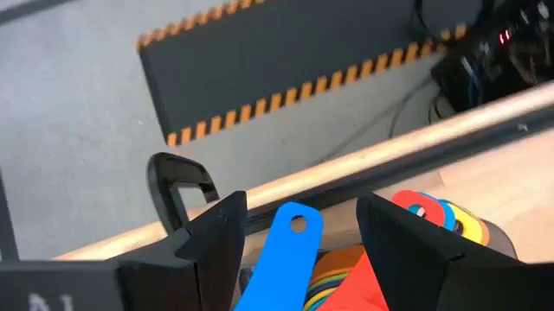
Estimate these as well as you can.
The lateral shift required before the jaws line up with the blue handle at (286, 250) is 0.006 metres to the left.
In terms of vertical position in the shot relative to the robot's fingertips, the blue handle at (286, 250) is further down.
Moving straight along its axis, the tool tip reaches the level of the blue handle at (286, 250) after 0.040 metres.
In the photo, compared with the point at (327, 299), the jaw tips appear higher.
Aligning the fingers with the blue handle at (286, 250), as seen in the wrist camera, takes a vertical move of 0.052 metres down.
